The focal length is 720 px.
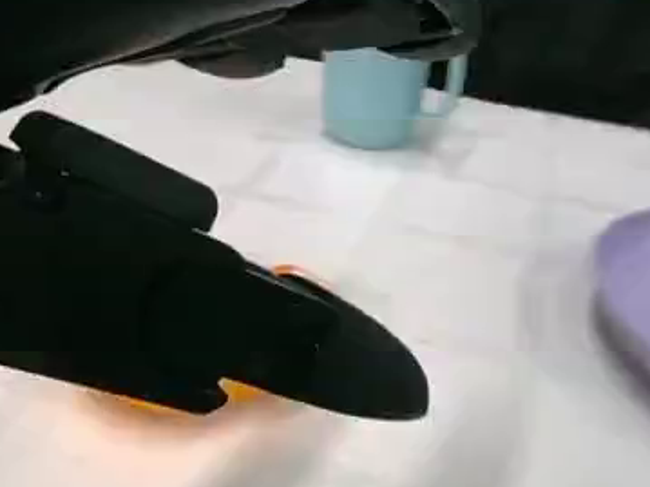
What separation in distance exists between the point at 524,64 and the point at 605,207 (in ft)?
1.406

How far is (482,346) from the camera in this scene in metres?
0.321

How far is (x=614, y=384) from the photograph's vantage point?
30.4cm

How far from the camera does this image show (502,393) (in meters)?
0.294

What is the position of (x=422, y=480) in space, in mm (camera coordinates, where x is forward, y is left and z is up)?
(252, -34, -82)

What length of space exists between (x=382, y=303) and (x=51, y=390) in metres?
0.150

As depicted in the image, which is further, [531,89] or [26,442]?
[531,89]

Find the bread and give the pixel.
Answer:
(238, 391)

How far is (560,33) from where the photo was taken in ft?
2.650

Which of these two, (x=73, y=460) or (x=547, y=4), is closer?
(x=73, y=460)

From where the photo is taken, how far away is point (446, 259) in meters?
0.385

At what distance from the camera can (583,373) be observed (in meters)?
0.309

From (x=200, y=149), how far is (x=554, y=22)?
51.4 centimetres

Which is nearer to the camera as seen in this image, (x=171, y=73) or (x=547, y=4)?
(x=171, y=73)

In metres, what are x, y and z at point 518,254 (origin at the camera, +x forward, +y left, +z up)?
(0.395, -0.107, -0.006)

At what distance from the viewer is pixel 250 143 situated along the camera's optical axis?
50.2cm

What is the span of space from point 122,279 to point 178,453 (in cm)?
17.8

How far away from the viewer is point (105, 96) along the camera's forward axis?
1.834 ft
